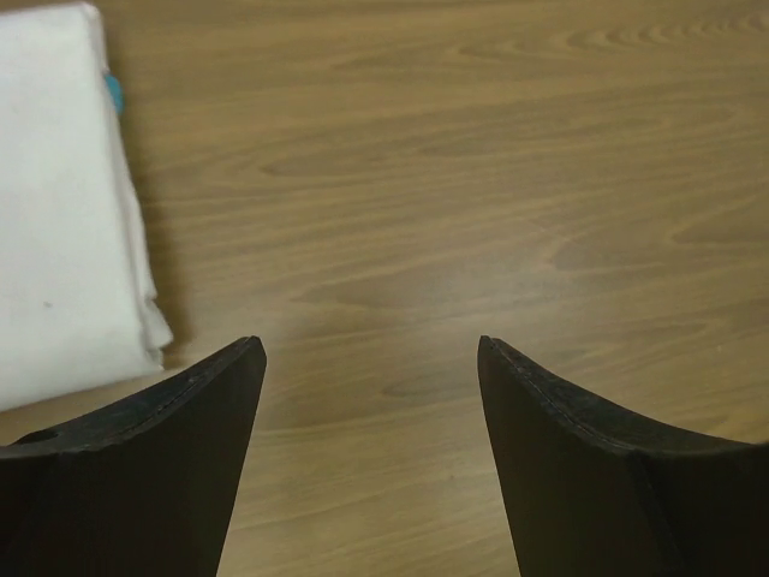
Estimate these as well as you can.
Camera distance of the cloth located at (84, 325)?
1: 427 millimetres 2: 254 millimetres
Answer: 2
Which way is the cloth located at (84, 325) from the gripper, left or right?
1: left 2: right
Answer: 1
